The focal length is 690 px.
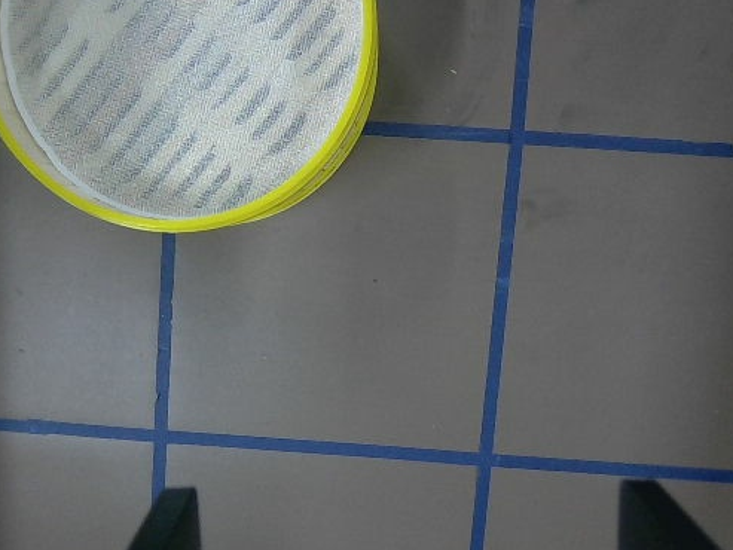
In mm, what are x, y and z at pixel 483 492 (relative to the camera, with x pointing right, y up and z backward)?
(88, -163, -527)

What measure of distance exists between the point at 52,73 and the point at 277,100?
0.13 m

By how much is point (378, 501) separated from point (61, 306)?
27.8 cm

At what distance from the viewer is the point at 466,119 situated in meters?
0.48

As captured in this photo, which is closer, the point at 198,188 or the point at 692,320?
the point at 198,188

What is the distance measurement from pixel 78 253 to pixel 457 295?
0.28m

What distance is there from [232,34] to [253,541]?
37.4 cm

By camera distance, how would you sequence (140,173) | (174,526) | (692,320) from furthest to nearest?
1. (692,320)
2. (140,173)
3. (174,526)

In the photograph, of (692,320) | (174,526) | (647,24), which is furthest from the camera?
(692,320)

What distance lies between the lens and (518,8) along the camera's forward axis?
46.6 cm

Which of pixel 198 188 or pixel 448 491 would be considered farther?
pixel 448 491

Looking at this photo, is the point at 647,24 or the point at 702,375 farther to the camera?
the point at 702,375

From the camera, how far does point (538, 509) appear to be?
52.8 centimetres

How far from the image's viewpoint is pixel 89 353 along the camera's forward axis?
0.51 m

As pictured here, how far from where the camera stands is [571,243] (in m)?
0.49

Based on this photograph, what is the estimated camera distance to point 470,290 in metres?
0.50

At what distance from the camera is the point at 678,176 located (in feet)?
1.59

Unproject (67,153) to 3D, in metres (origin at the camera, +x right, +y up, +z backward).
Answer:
(-0.177, 0.072, -0.401)

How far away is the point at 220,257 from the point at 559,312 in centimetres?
25.0

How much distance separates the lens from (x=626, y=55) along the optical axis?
471 millimetres

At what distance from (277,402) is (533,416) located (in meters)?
0.19

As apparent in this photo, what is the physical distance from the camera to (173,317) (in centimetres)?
50.8

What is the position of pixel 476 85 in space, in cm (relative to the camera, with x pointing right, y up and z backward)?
(7.7, 13.3, -47.6)
